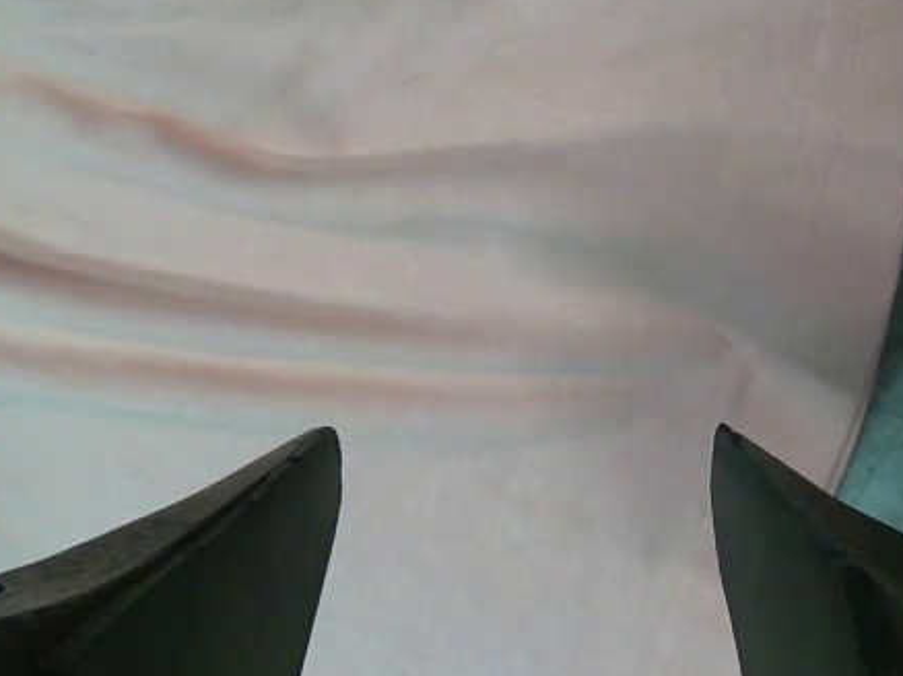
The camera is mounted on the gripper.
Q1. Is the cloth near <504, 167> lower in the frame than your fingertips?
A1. no

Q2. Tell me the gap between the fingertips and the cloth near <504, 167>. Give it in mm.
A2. 72 mm

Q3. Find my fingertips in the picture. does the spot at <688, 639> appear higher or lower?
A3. lower

